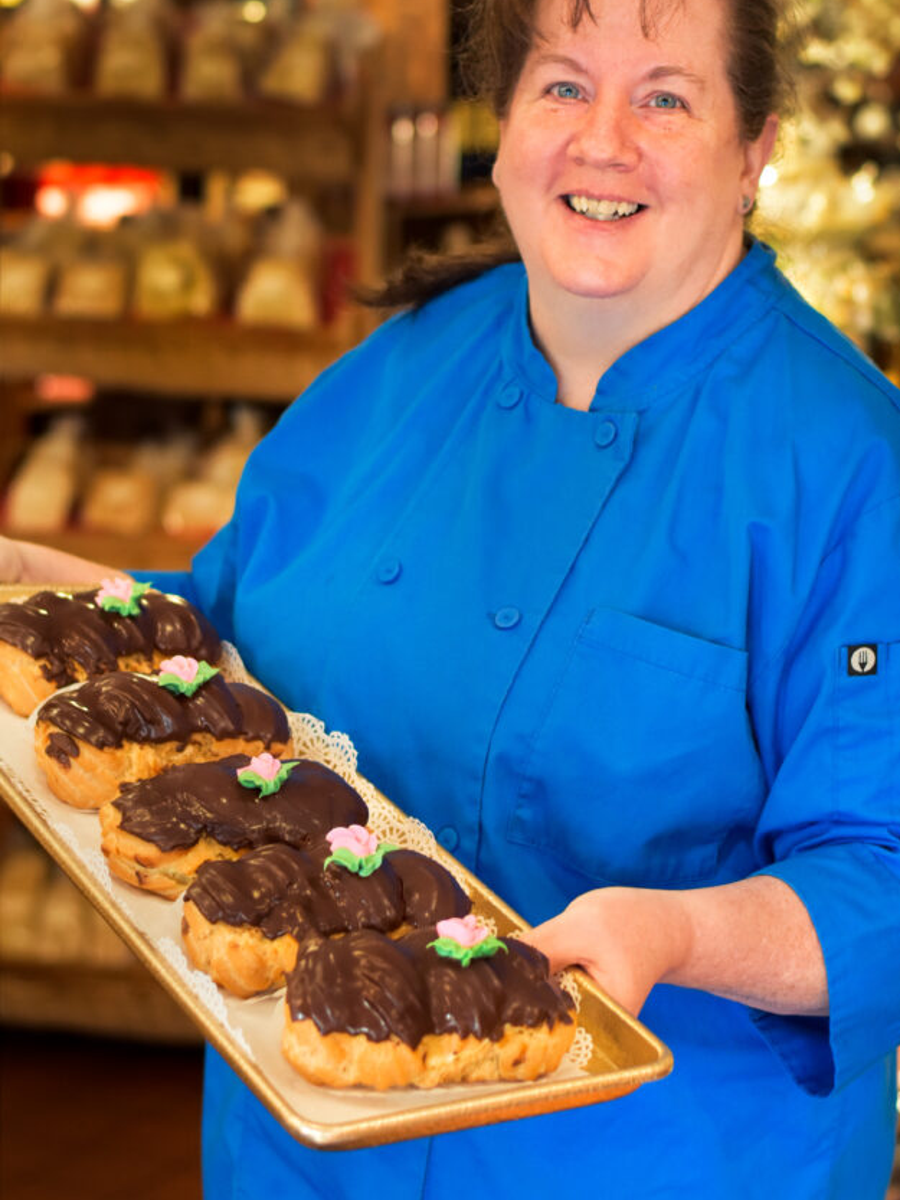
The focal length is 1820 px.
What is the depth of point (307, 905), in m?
1.444
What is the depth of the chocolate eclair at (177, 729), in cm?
177.2
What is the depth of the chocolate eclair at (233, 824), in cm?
160.3
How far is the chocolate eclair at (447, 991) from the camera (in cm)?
125.5
